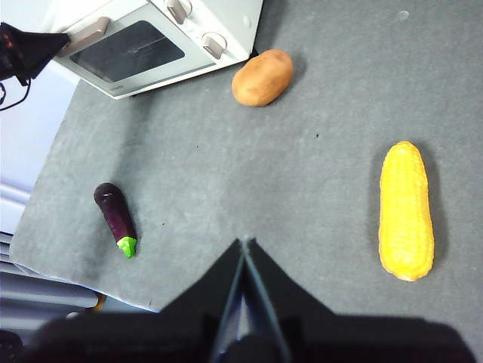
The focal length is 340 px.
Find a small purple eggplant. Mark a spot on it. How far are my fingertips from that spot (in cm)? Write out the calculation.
Where the fingertips would meet: at (247, 246), depth ≈ 13.4 cm
Small purple eggplant: at (115, 220), depth ≈ 56.2 cm
Forward = object depth − fingertip depth = 56.2 − 13.4 = 42.8 cm
Right of the fingertips ≈ -21.7 cm
Down from the fingertips ≈ 4.0 cm
Total distance = √(forward² + right² + down²) = √(42.8² + (-21.7)² + 4.0²) = 48.2 cm
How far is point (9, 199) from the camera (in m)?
1.365
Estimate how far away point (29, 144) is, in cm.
139.5
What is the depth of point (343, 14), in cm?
48.3
